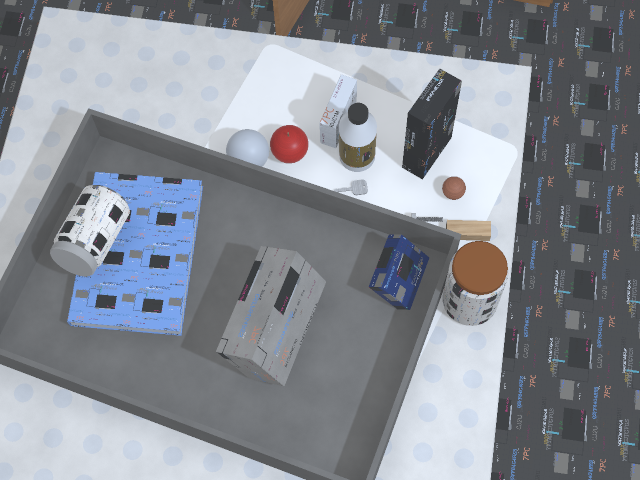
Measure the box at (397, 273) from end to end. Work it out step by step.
Actual span ≈ 9.5 cm
Opposite edges: (387, 301), (410, 242)
Span in the image = √((410 − 387)² + (301 − 242)²) = 63 px
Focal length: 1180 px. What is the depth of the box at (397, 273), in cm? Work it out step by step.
Distance = focal length × actual span / span in the image = 1180 × 9.5 / 63 = 177.9 cm
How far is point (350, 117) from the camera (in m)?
1.71
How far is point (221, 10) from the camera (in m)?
3.00
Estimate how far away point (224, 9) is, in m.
3.00
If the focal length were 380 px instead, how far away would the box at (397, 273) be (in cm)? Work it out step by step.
Distance = focal length × actual span / span in the image = 380 × 9.5 / 63 = 57.3 cm
